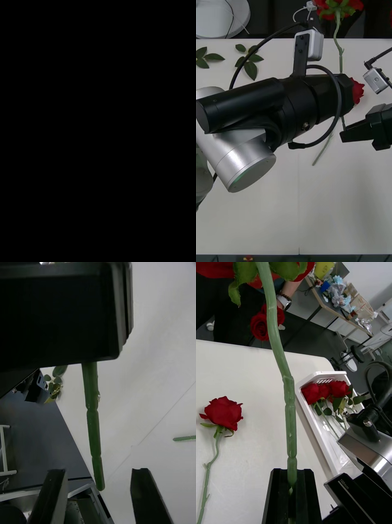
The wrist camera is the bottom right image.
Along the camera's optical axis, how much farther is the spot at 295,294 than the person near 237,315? approximately 1.77 meters
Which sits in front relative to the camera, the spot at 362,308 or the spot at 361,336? the spot at 362,308
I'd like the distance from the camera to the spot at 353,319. approximately 2.20 meters
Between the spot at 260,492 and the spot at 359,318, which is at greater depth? the spot at 359,318
